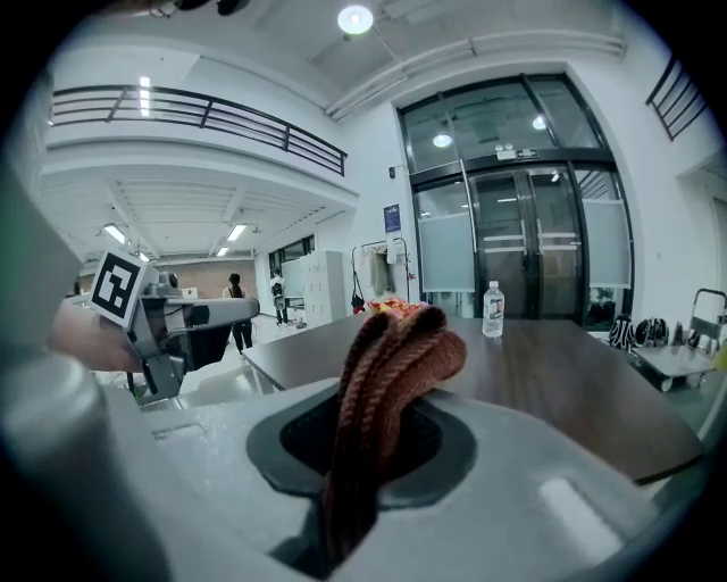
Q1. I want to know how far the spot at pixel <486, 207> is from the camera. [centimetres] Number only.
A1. 212.0

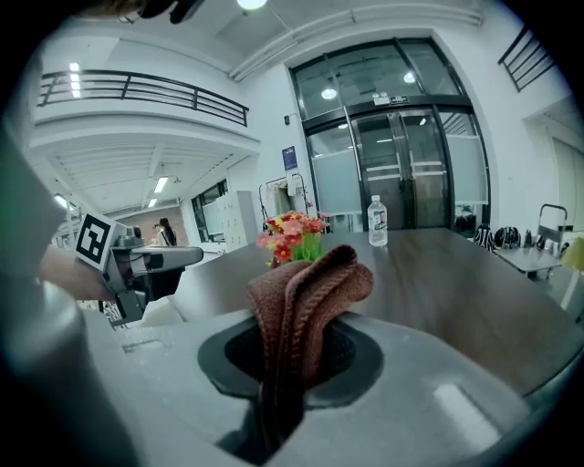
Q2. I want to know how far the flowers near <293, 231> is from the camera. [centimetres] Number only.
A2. 24.2

